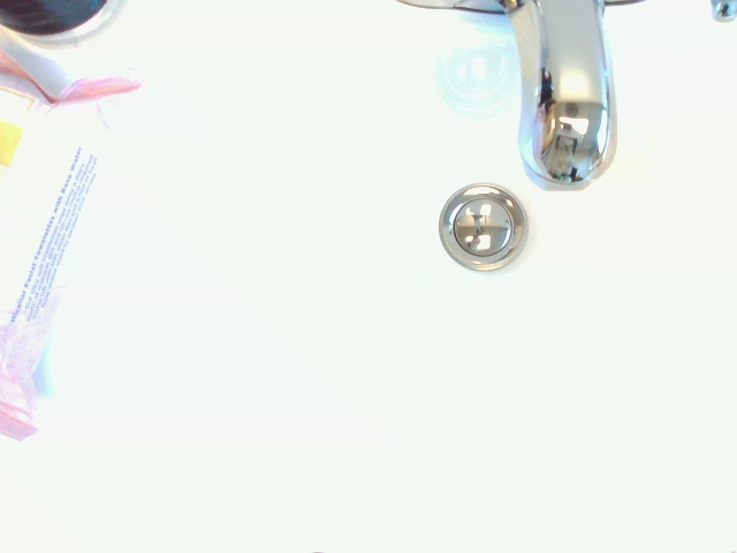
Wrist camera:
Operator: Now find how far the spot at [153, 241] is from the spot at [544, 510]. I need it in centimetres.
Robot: 32.9 centimeters
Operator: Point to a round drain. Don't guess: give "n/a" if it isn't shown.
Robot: [484, 227]
